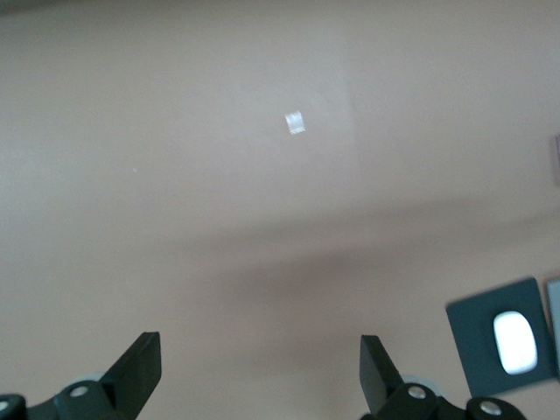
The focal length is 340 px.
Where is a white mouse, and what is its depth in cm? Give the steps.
Position in the image: (514, 336)
Endpoints: (497, 346), (533, 338)
Apparent size = √((533 - 497)² + (346 - 338)²) = 37 px
True size ≈ 6.2 cm
Distance = focal length × true size / apparent size = 340 × 6.2 / 37 = 57.0 cm
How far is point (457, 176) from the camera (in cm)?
55.8
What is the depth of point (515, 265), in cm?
58.0
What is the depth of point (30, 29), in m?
0.534
